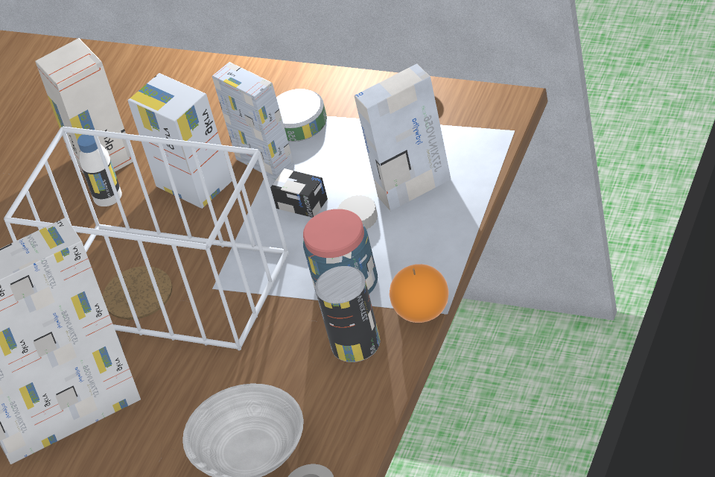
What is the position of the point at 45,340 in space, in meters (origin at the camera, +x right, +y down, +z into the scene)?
(-0.394, 0.128, 2.739)

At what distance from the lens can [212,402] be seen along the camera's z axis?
2802 millimetres

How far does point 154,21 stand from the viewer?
3.550m

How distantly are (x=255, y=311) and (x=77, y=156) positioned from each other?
43.8cm

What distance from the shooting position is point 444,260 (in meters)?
2.963

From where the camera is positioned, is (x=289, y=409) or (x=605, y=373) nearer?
(x=289, y=409)

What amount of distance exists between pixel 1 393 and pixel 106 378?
0.474 feet

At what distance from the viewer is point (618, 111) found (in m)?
4.053

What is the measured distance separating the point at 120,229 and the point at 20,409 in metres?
0.408

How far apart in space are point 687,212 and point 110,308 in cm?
83.1

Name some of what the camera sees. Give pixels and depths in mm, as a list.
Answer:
- can (348, 314): 2790 mm
- box (403, 136): 2979 mm

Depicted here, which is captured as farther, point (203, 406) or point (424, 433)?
point (424, 433)

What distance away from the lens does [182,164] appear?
120.98 inches

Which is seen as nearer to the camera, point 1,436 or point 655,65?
point 1,436

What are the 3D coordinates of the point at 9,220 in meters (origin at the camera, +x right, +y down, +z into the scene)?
(-0.462, -0.024, 2.877)

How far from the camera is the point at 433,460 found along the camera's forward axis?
353.5 centimetres

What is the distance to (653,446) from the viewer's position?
2.603 metres

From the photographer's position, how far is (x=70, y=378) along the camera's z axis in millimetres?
2797
